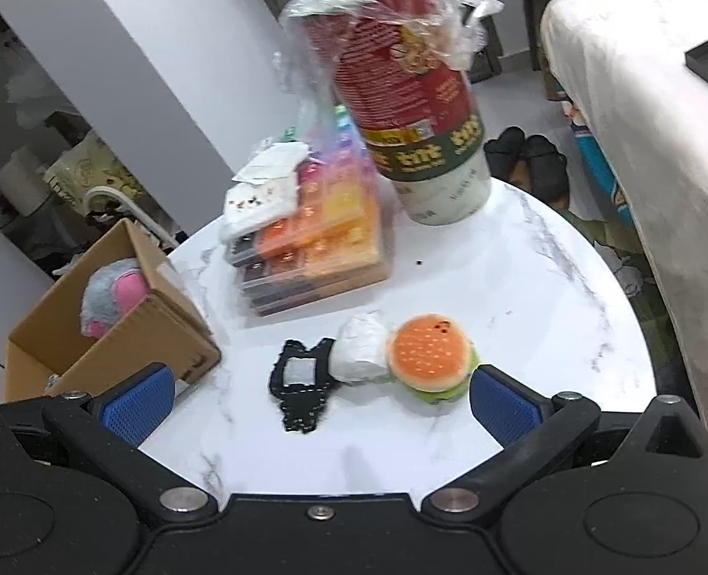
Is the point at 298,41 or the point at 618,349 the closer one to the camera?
the point at 618,349

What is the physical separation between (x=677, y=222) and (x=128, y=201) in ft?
4.063

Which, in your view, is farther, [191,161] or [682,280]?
[191,161]

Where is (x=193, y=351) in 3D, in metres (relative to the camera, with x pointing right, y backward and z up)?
(-0.130, -0.356, -0.053)

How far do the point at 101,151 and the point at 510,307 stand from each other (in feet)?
3.642

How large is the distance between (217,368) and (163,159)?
2.642ft

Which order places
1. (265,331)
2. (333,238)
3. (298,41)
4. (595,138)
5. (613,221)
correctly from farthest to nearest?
(613,221) > (595,138) > (265,331) > (333,238) > (298,41)

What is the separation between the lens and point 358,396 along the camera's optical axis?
1.040ft

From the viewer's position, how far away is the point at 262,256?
1.229 feet

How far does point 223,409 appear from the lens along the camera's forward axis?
0.358 metres

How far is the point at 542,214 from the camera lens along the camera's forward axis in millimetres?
344

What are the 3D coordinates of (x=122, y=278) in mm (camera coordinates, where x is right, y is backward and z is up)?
(-211, -386, 6)

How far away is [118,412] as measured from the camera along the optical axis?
3.77 inches

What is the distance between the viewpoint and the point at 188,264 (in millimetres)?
512

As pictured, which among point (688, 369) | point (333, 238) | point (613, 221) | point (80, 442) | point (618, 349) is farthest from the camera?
point (613, 221)

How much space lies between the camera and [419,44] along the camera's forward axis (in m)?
0.266

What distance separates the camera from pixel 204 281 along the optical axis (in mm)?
477

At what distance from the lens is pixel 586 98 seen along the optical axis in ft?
3.121

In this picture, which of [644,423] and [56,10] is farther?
[56,10]

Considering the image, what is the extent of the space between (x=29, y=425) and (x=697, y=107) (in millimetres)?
947

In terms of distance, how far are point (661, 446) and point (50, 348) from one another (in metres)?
0.539

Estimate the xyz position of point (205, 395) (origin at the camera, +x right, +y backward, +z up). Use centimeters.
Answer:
(-12.6, -37.5, -9.4)

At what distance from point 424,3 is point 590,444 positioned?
26.3 centimetres
